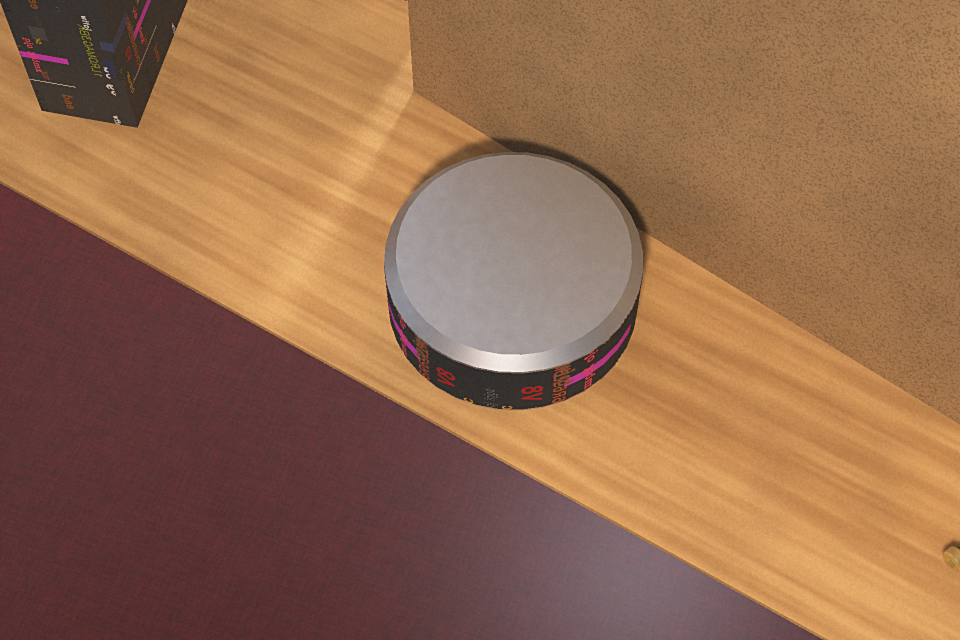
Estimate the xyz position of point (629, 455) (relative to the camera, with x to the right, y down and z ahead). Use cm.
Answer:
(4.9, 4.4, 54.9)

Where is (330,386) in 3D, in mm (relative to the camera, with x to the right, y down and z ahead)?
(-143, 64, 1610)

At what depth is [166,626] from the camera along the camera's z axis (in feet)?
4.89

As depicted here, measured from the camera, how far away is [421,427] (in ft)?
5.21

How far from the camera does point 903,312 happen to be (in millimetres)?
527

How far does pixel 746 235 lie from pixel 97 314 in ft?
3.92

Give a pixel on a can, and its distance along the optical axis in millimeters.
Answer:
[513,280], 541 millimeters

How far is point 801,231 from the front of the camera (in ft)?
1.74

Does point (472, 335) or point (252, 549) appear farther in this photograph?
point (252, 549)

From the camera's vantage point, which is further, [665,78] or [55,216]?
[55,216]

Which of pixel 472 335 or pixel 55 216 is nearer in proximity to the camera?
pixel 472 335

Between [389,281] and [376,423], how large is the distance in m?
1.05

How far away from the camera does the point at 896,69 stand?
448 millimetres

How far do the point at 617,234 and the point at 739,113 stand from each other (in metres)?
0.07

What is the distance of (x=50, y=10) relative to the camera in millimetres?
564

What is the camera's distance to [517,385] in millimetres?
537

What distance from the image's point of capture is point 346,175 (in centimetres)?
60.5

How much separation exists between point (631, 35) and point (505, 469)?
1078mm
